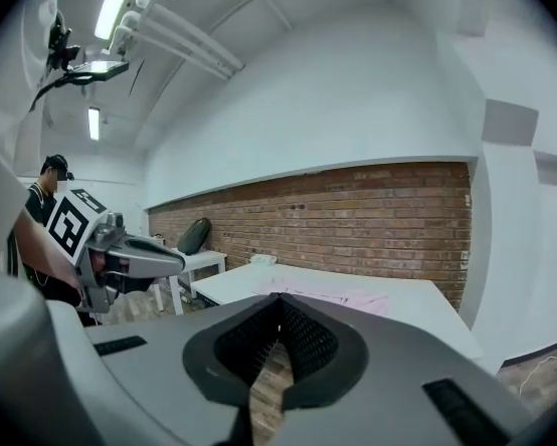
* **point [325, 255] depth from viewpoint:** 37.7 in
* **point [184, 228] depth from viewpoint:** 81.2 in
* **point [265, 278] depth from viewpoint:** 32.5 in
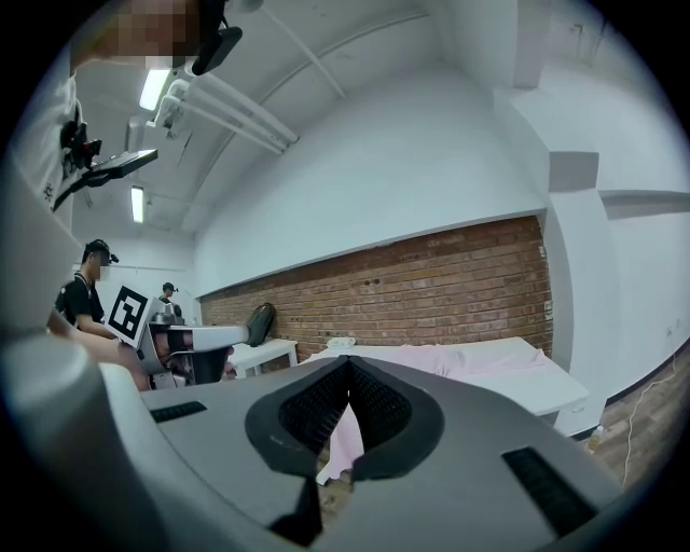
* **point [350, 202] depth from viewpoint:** 23.3 in
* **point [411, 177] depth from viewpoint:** 20.1 in
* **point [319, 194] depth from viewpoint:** 25.0 in
